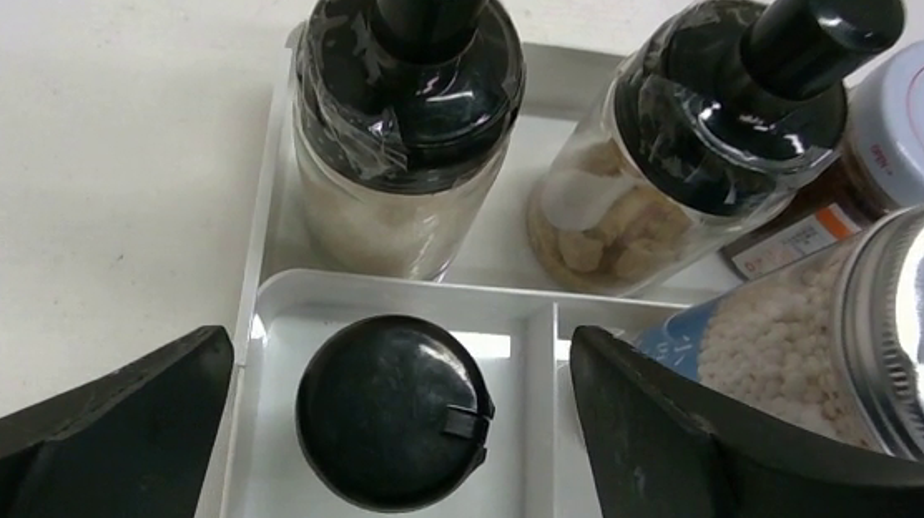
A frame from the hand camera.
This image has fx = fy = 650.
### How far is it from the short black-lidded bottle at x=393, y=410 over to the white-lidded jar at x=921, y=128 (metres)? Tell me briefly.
Looks like 0.178 m.

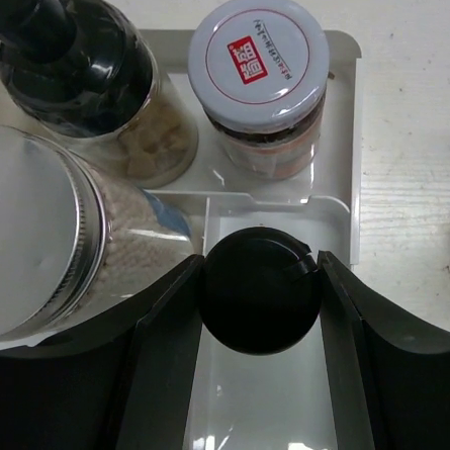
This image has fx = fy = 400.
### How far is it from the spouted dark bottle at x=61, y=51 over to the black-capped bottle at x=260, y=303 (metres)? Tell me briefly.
Looks like 0.118 m.

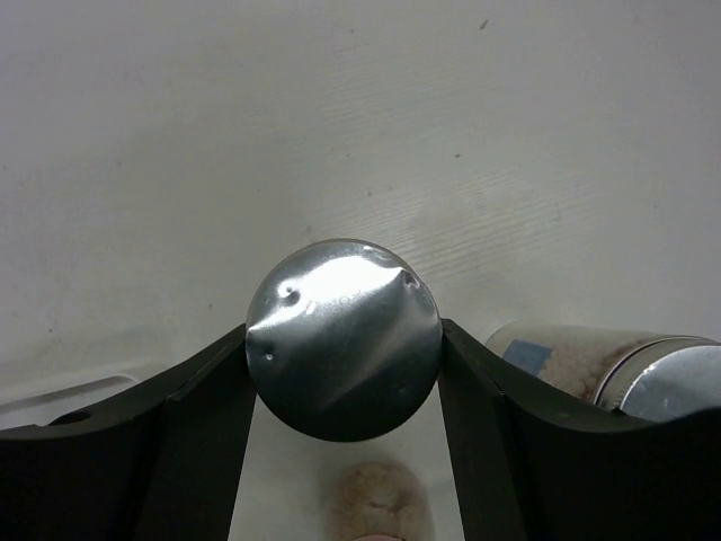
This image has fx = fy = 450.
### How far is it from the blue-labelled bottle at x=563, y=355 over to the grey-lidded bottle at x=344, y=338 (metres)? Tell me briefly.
Looks like 0.096 m.

